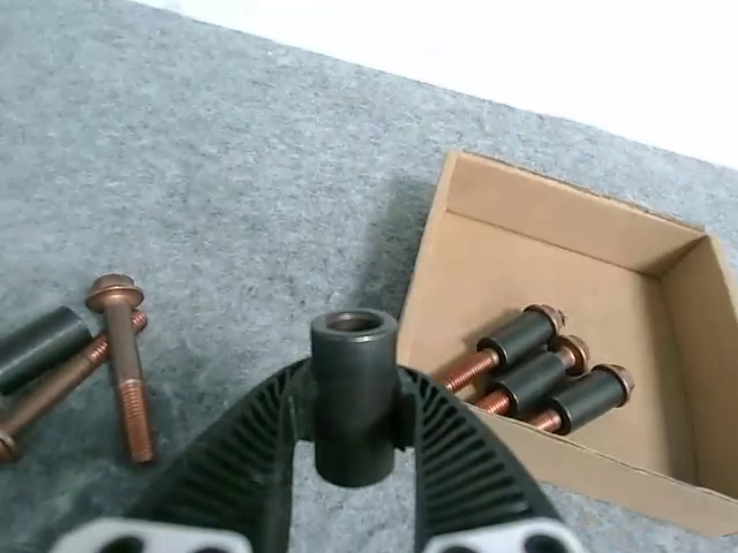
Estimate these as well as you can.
Give me the depth of the cardboard box at x=484, y=196. (in inches) Answer in a sentence.
Answer:
The photo places the cardboard box at x=484, y=196 at a depth of 11.8 in.
In three-dimensional space, how far apart are the black sleeve at x=43, y=347 and the cardboard box at x=484, y=196, in inches? Answer in a sentence.
Answer:
The segment joining the black sleeve at x=43, y=347 and the cardboard box at x=484, y=196 has a length of 8.8 in.
Please give distance of the spot at x=362, y=338 from the spot at x=40, y=516. (in inches) Answer in a sentence.
Answer:
The distance from the spot at x=362, y=338 to the spot at x=40, y=516 is 5.5 in.
Tell me how far into the scene the spot at x=40, y=516 sits, measured from the camera. (in inches) Answer in a sentence.
Answer:
From the lens, the spot at x=40, y=516 is about 6.5 in away.
please estimate depth for the spot at x=283, y=233
(in inches) Answer in a sentence.
Answer:
Looking through the camera, the spot at x=283, y=233 is about 10.7 in away.
What depth would a depth sensor at the camera report for the spot at x=284, y=73, in inches? Answer in a sentence.
Answer:
From the lens, the spot at x=284, y=73 is about 15.0 in away.
